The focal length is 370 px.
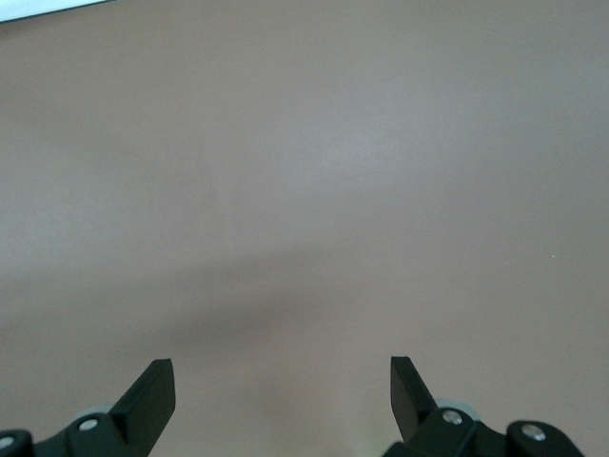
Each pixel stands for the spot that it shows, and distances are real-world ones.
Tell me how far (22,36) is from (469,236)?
860 millimetres

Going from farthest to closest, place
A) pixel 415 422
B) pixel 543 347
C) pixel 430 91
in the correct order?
pixel 543 347 → pixel 430 91 → pixel 415 422

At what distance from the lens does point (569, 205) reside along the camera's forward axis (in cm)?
64.5

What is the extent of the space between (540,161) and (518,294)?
24.0cm

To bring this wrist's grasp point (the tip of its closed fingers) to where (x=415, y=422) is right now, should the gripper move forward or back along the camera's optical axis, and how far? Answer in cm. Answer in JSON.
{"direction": "back", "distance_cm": 4.3}

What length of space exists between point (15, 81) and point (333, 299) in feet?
2.248

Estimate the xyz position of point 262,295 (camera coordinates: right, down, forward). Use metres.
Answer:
(-0.082, 0.120, 0.675)

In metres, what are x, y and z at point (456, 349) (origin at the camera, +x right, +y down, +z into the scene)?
(0.276, 0.221, 0.676)

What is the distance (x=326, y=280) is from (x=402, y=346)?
18.7cm

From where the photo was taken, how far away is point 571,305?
2.175 feet

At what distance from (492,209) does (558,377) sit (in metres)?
0.340

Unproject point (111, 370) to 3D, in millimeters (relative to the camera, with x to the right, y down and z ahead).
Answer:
(-372, 269, 696)

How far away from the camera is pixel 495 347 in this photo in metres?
0.674

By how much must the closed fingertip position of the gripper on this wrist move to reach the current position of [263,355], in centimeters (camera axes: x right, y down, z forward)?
(-7.1, 17.5, 52.2)

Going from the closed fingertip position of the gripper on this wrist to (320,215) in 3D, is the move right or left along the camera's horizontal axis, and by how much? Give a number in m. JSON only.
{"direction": "right", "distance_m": 0.035}

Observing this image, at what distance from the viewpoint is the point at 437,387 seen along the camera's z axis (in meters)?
0.684

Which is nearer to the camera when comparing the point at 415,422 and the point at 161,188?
the point at 415,422

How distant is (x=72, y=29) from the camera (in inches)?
24.99

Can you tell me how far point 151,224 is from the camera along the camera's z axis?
666 millimetres

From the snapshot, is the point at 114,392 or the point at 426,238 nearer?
the point at 426,238

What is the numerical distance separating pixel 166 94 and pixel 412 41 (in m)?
0.436

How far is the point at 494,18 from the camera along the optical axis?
0.617m

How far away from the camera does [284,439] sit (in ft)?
2.302

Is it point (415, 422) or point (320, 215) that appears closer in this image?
point (415, 422)

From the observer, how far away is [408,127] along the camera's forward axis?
638 mm

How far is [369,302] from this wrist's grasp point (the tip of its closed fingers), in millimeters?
528

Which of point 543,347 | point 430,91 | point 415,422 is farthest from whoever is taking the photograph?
point 543,347
